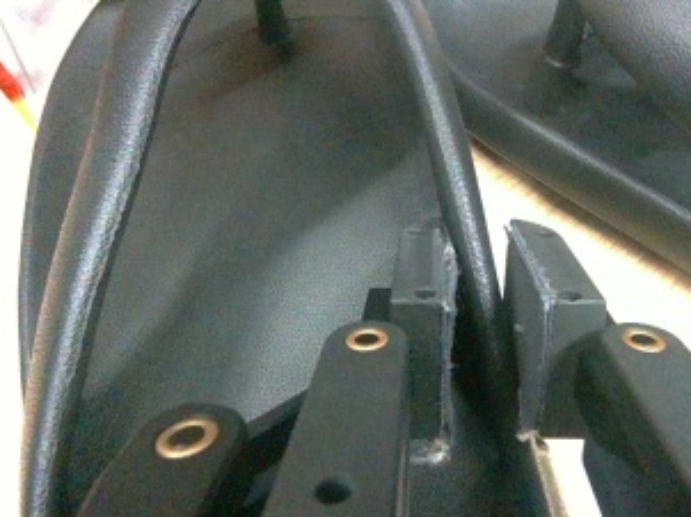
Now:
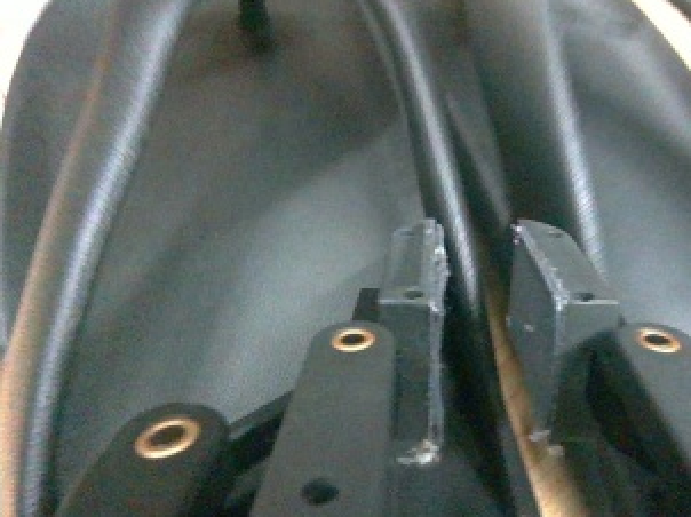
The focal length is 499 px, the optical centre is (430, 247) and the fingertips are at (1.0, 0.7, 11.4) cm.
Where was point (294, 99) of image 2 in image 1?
[316, 107]
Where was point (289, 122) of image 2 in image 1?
[312, 132]
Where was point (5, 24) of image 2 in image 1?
[46, 65]
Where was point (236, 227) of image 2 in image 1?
[263, 245]
